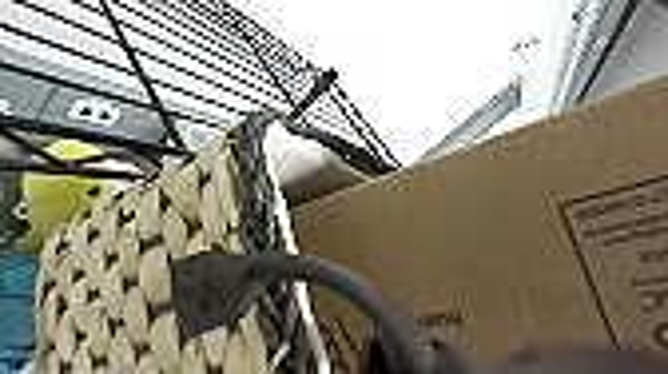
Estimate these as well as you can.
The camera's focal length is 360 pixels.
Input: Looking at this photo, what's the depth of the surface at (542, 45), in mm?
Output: about 1108 mm
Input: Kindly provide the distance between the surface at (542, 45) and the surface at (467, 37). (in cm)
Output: about 40.2 cm
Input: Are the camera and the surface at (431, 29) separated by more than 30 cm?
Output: yep
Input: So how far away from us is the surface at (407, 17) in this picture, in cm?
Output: about 71.0 cm
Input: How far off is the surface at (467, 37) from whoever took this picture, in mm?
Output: about 883 mm
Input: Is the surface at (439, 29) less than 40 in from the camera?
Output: yep
